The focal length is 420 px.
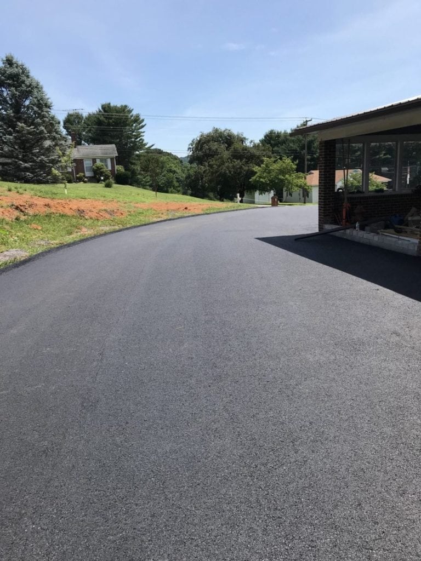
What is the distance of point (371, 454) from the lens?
8.77ft

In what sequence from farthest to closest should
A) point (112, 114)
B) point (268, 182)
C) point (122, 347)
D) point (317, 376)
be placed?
point (112, 114)
point (268, 182)
point (122, 347)
point (317, 376)

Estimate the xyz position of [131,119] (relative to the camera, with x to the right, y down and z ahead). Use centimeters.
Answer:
(-1248, -2552, 6712)

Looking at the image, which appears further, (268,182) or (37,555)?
(268,182)

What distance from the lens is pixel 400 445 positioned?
108 inches

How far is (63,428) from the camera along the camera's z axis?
3.15 metres

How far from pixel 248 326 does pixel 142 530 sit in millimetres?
3137

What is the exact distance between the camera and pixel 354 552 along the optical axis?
199 centimetres

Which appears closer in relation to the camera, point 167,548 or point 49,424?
point 167,548

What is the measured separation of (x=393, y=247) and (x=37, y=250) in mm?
9549

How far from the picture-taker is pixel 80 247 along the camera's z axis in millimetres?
13016

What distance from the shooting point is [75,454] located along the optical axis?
2.82 metres

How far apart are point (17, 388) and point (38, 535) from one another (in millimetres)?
1892

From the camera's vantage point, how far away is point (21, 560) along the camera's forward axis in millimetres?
2029

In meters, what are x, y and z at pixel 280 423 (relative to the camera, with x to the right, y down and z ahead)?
(0.51, 1.04, 3.07)

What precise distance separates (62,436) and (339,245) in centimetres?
892

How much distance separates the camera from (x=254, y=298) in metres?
6.32

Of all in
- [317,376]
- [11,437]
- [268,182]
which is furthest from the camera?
[268,182]

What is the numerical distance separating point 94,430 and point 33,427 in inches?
18.9

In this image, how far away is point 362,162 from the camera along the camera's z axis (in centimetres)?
1192

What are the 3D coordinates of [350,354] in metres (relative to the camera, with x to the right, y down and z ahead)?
(1.38, 0.73, 4.17)

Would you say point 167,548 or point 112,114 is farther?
point 112,114

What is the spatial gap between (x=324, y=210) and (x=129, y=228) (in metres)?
9.06
